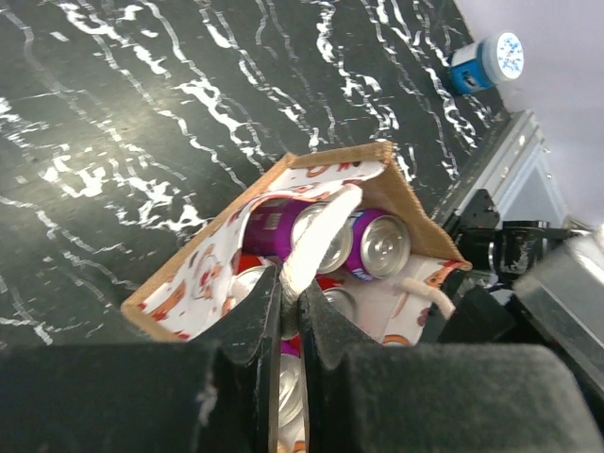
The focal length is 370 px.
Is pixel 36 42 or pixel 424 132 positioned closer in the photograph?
pixel 36 42

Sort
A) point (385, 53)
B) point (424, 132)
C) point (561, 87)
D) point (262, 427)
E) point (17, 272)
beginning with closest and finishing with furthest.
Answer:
point (262, 427) < point (17, 272) < point (385, 53) < point (424, 132) < point (561, 87)

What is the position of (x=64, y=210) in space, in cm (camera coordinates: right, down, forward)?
(-18.3, -1.4, 29.1)

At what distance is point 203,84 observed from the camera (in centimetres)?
34.4

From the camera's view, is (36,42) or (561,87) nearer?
(36,42)

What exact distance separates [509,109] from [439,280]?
488 millimetres

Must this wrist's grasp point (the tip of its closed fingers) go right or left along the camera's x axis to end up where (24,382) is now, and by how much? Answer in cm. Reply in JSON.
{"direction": "left", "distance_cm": 2.1}

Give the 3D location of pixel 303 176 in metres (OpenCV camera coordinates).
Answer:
(0.007, -0.046, 0.325)

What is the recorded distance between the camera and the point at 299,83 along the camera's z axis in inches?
15.66

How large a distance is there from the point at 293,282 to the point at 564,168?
74.4 centimetres

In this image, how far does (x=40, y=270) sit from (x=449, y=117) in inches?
20.61

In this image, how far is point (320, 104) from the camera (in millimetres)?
412

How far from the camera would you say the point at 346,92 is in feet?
1.413

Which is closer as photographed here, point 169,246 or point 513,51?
point 169,246

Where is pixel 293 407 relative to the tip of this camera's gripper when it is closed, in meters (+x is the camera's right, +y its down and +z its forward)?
(0.001, 0.111, 0.119)

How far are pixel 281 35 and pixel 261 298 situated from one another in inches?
14.00

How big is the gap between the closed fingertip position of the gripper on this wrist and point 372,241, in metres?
0.160

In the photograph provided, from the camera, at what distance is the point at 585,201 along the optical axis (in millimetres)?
687

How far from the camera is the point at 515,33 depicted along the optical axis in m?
0.553

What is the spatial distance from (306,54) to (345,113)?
7.9cm

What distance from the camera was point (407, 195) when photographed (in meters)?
0.274

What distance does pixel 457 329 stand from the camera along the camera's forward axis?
6.96 inches

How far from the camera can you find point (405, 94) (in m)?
0.481

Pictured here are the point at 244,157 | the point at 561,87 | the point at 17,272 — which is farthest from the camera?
the point at 561,87

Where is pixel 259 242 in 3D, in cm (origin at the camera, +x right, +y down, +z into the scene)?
(-2.9, 1.0, 29.7)

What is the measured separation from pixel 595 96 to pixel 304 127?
47.6 centimetres

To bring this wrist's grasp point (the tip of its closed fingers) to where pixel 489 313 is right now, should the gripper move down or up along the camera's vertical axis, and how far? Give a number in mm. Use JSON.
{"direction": "down", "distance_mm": 19}
